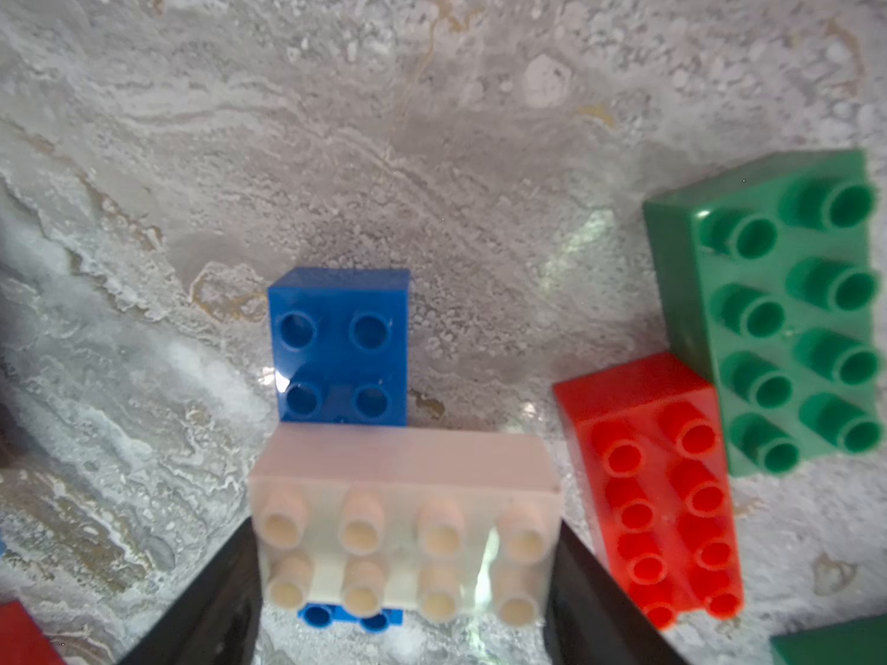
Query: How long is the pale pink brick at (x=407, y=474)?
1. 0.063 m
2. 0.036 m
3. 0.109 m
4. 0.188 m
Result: 1. 0.063 m
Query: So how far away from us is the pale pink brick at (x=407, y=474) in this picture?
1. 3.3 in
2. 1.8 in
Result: 1. 3.3 in
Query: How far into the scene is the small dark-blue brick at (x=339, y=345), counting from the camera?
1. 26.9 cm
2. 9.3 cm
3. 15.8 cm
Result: 2. 9.3 cm
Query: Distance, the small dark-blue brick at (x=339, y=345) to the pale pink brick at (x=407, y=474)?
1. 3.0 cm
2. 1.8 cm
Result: 1. 3.0 cm
